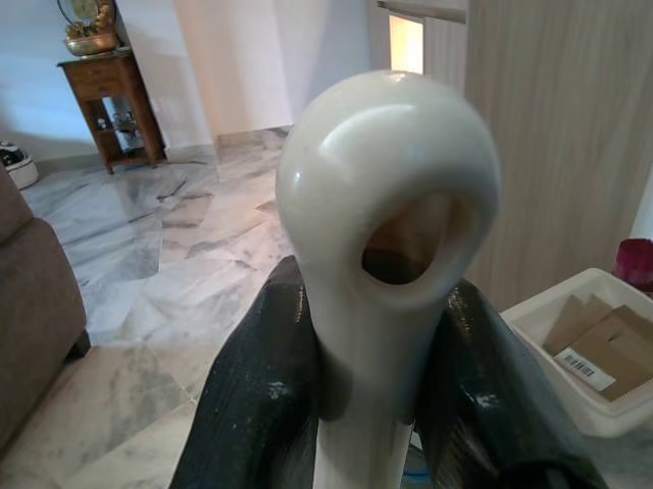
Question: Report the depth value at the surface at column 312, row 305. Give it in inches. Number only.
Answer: 2.5

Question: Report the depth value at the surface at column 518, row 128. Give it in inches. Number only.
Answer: 36.6

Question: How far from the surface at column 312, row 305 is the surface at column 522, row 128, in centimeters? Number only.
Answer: 100.1

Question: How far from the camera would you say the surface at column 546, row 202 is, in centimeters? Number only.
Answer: 102.4

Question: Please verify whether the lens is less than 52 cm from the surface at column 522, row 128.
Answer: Nope

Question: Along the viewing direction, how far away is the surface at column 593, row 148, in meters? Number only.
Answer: 0.952

